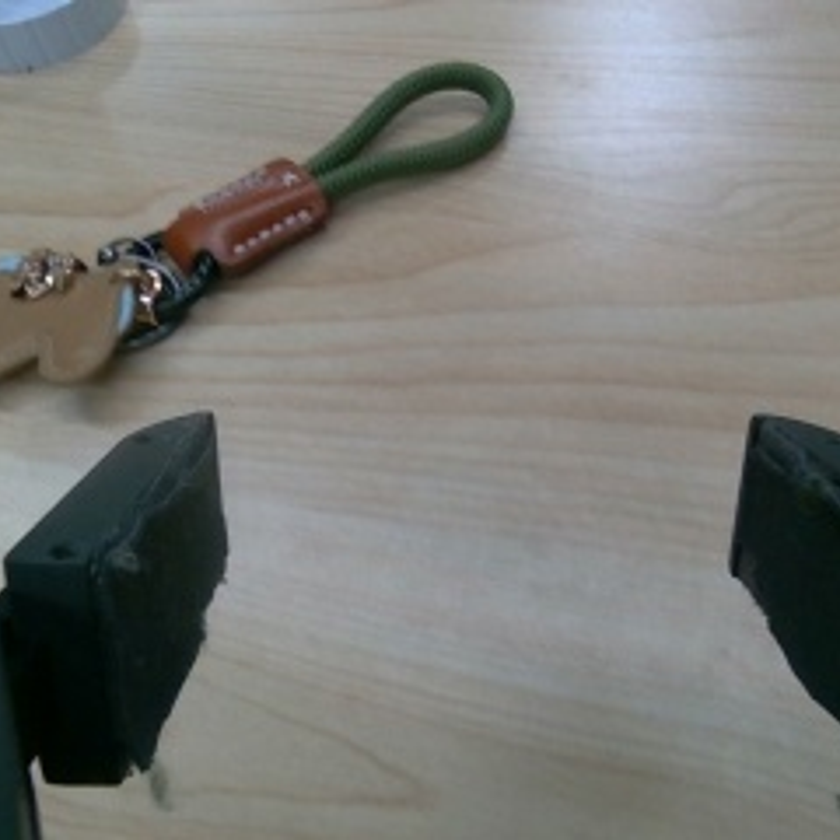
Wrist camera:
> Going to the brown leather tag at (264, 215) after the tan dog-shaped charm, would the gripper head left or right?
right
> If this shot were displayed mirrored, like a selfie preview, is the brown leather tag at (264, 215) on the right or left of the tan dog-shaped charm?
left
